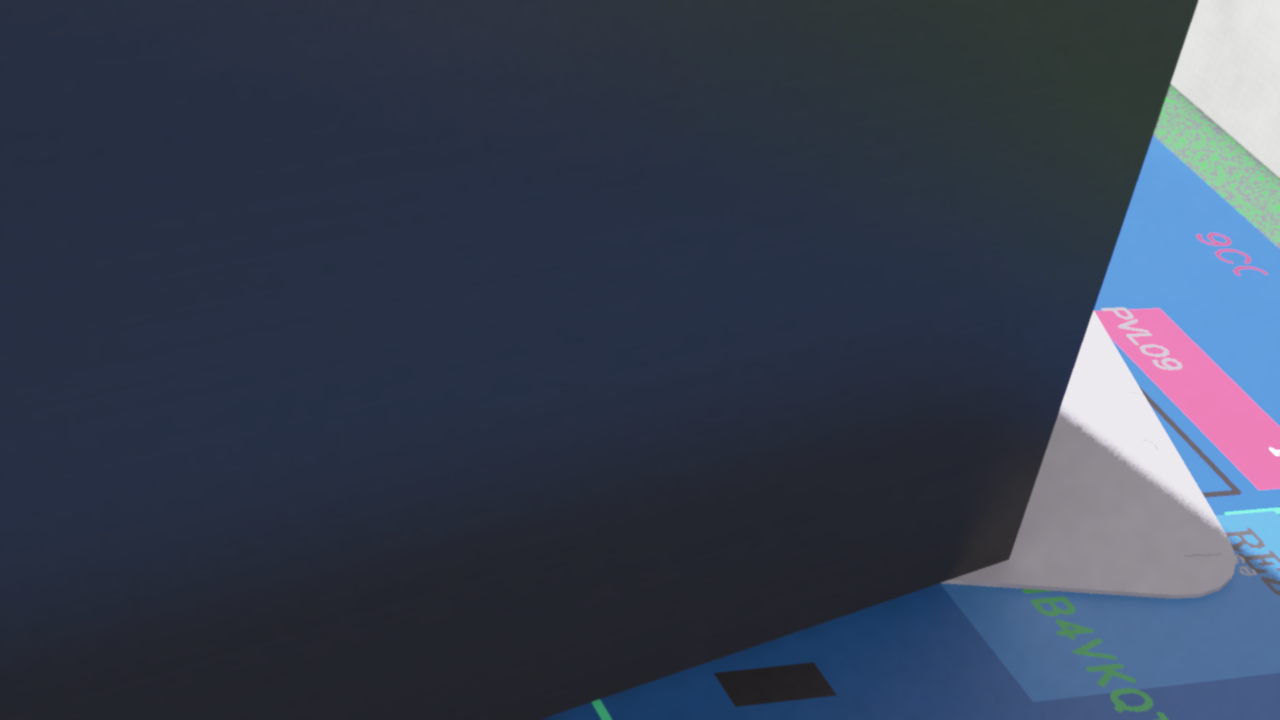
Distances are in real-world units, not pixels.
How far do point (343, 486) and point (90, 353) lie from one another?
46mm

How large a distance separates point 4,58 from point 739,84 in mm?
103

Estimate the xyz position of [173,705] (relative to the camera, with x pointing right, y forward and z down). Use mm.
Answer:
(-57, 326, 42)

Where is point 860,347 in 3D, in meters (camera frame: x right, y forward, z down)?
(0.031, 0.378, -0.002)

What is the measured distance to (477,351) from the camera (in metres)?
0.327

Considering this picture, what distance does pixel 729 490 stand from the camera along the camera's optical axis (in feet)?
1.235

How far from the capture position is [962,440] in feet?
1.340

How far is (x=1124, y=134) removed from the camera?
0.392 m

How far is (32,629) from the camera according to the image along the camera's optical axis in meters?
0.304

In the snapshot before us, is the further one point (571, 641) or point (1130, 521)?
point (1130, 521)

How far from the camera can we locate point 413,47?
0.294 m

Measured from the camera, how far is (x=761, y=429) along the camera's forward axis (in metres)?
0.374

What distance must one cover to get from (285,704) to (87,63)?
103mm

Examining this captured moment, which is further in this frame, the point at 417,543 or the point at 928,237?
the point at 928,237

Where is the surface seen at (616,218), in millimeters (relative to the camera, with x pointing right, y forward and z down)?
(-3, 331, -17)

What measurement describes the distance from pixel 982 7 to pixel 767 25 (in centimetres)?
3.9

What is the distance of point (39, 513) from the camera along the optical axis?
0.295 meters

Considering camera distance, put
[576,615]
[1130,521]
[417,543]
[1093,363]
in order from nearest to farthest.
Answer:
[417,543] → [576,615] → [1130,521] → [1093,363]

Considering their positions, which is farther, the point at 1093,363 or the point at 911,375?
the point at 1093,363

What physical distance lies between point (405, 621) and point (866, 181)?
0.277ft

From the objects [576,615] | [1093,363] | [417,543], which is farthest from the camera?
[1093,363]

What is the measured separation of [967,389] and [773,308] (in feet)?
0.173

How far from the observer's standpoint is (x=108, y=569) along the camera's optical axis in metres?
0.307
